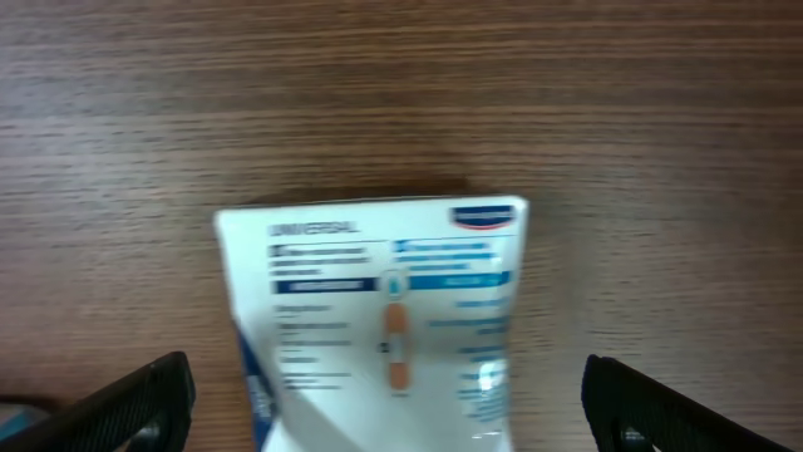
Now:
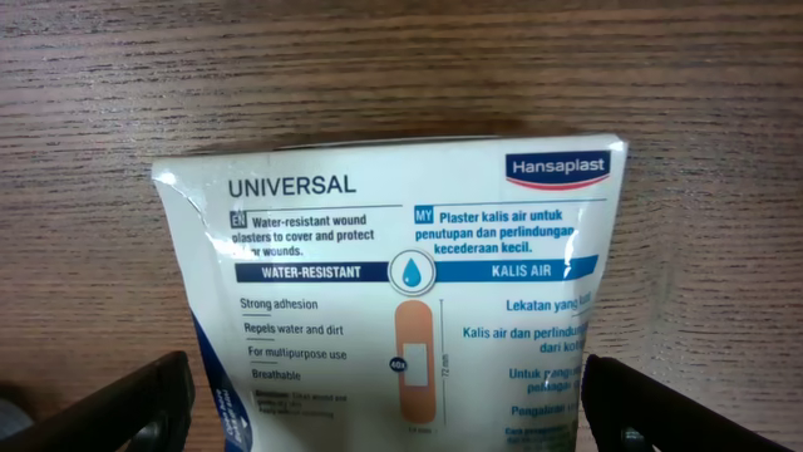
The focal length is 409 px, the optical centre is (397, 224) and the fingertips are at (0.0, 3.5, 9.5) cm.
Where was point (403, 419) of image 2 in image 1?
[389, 388]
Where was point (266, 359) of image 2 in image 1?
[293, 348]
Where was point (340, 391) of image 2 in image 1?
[346, 369]
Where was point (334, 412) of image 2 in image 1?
[341, 385]
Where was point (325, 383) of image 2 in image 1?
[335, 364]
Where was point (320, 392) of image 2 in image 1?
[331, 371]
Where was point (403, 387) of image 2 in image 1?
[389, 364]
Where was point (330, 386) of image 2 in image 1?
[338, 366]
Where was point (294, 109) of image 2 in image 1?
[301, 171]
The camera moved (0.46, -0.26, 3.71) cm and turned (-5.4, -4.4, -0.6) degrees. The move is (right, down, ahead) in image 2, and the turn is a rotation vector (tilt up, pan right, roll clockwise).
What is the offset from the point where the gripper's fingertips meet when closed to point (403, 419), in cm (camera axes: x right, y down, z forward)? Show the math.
In image 1: (389, 388)
Lens distortion: small
With the camera's turn undone = (389, 388) rotated by (5.4, 4.4, 0.6) degrees = (419, 345)
Shift in y = 345 − 419 = -74 px
Pixels from centre = 345 − 224 = 121 px
Depth = (focal length × move down − pixels from centre × move ahead) ÷ shift = (409 × (-0.26) − 121 × 3.71) ÷ (-74) = (-106.34 − 448.91) ÷ (-74) = -555.25 ÷ (-74) = 7.5 cm
Right of the camera = (x − centre x) × depth ÷ focal length = (403 − 397) × 7.5 ÷ 409 = 0.1 cm
Down from the camera = (y − centre y) × depth ÷ focal length = (419 − 224) × 7.5 ÷ 409 = 3.6 cm
Offset = (right, down, depth) − fingertips = (0.1, 3.6, 7.5) − (0.0, 3.5, 9.5) = (0.1, 0.1, -2.0) cm
Would the fingertips close on that exact spot? yes
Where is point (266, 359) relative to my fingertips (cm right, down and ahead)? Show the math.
In image 1: (293, 348)
Lens distortion: small
With the camera's turn undone = (293, 348) rotated by (5.4, 4.4, 0.6) degrees = (327, 304)
Shift in x = 327 − 266 = 61 px
Pixels from centre = 327 − 397 = -70 px
Depth = (focal length × move right − pixels from centre × move ahead) ÷ shift = (409 × 0.46 − (-70) × 3.71) ÷ 61 = (188.14 − (-259.7)) ÷ 61 = 447.84 ÷ 61 = 7.3 cm
Right of the camera = (x − centre x) × depth ÷ focal length = (266 − 397) × 7.3 ÷ 409 = -2.3 cm
Down from the camera = (y − centre y) × depth ÷ focal length = (359 − 224) × 7.3 ÷ 409 = 2.4 cm
Offset = (right, down, depth) − fingertips = (-2.3, 2.4, 7.3) − (0.0, 3.5, 9.5) = (-2.3, -1.1, -2.2) cm
Would the fingertips close on that exact spot? no
